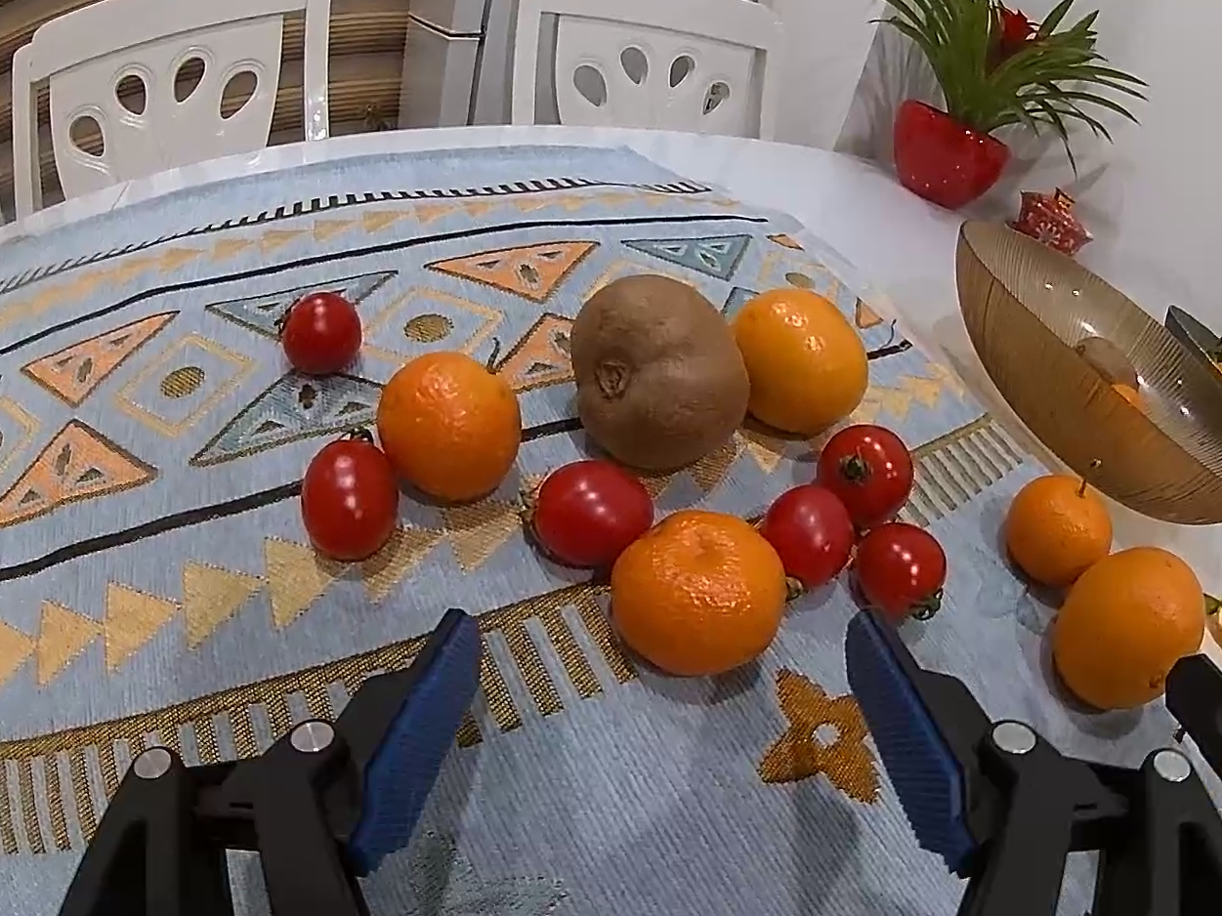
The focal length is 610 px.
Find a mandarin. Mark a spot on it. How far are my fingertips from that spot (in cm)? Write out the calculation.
Where the fingertips would meet: pixel (658, 621), depth ≈ 13.1 cm
Mandarin: pixel (699, 589), depth ≈ 13.4 cm
Ahead = object depth - fingertip depth = 13.4 - 13.1 = 0.3 cm
Right of the fingertips ≈ 0.9 cm
Down from the fingertips ≈ -0.6 cm
Straight-line distance = sqrt(ahead^2 + right^2 + down^2) = sqrt(0.3^2 + 0.9^2 + (-0.6)^2) = 1.1 cm
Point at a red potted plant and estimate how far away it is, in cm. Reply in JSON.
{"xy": [1003, 68], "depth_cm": 50.0}
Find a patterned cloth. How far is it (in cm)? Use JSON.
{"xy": [656, 889], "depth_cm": 10.7}
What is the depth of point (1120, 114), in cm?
50.5
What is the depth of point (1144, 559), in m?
0.148
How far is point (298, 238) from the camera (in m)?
0.237
